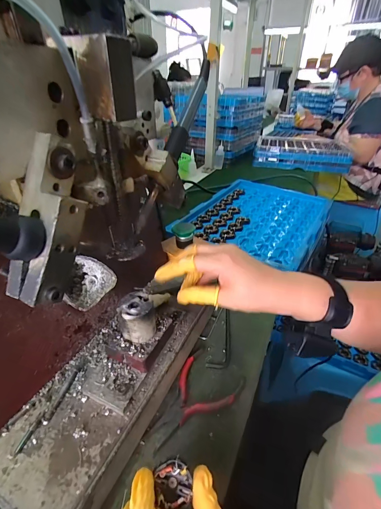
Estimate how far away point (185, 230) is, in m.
0.428
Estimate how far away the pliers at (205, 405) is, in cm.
29.5
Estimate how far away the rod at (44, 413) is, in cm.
24.5
